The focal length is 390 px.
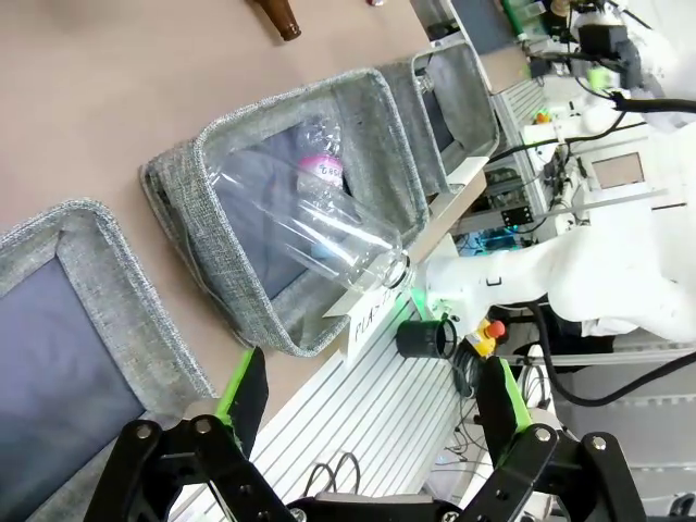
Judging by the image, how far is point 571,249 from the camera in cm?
67.3

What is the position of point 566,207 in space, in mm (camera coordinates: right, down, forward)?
(1117, -306, 1796)

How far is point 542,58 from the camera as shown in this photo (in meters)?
0.403

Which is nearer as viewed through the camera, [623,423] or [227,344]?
[227,344]

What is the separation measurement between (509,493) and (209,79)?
18.21 inches

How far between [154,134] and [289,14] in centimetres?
25.4

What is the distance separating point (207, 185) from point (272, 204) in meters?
0.167

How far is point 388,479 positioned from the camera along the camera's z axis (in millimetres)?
763

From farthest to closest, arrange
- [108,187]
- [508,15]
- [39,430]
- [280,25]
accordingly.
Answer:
[508,15] → [280,25] → [108,187] → [39,430]

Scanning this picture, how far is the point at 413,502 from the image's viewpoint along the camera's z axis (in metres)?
0.087

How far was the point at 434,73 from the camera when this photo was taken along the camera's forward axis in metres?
0.714

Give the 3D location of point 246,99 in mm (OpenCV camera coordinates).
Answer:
(-122, -201, 435)

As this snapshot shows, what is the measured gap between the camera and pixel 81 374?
0.278 m

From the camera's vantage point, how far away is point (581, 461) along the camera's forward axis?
9.3cm

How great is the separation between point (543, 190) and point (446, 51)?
137.9 cm

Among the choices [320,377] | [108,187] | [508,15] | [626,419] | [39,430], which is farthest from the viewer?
[626,419]

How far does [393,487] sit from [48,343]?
0.750 m

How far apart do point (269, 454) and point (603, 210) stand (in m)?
1.932

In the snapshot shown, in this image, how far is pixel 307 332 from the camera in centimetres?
40.7

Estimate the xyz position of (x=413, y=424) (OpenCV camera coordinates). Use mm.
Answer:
(150, 359, 843)

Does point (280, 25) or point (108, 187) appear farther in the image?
point (280, 25)

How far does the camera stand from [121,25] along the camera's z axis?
12.53 inches
